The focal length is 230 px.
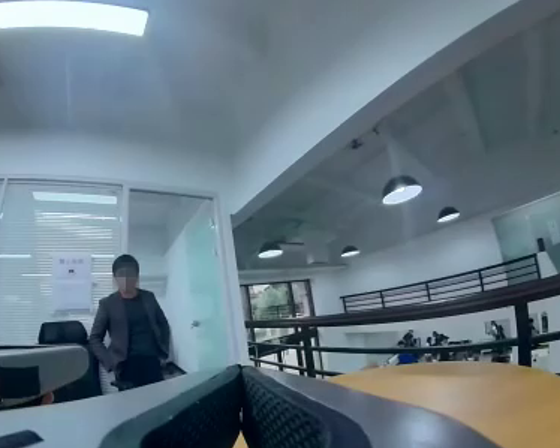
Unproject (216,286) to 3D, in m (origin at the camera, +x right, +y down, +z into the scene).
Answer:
(-0.622, 0.614, 2.100)

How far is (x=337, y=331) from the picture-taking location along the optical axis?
6.61 metres

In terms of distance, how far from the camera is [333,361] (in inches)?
233.47

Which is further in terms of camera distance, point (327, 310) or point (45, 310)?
point (327, 310)

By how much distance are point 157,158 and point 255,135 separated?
39.08 inches

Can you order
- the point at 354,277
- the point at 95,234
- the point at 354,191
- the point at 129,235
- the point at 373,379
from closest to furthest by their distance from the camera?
the point at 373,379 < the point at 95,234 < the point at 129,235 < the point at 354,191 < the point at 354,277

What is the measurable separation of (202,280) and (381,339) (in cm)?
594.6

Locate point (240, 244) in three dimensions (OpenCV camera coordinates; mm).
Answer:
(-911, 475, 5149)

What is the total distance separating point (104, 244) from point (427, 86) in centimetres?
245.4

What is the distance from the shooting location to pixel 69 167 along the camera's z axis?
4.854 feet

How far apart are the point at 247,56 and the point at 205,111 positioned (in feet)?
2.67

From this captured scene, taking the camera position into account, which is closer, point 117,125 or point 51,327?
point 51,327

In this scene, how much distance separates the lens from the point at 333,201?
525.8cm

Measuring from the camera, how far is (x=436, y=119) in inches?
125.49

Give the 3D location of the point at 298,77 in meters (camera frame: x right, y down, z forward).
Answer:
(0.180, -1.220, 1.776)

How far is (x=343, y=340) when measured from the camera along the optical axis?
6569mm

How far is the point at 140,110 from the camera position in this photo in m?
2.06

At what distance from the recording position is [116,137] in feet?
6.05

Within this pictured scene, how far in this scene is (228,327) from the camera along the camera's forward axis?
1878 millimetres

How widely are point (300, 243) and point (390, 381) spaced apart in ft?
14.36

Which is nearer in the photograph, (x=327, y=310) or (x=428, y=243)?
(x=428, y=243)

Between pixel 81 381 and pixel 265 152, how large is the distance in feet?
7.59

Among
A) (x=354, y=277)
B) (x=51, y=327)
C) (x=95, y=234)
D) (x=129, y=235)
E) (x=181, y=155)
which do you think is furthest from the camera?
(x=354, y=277)
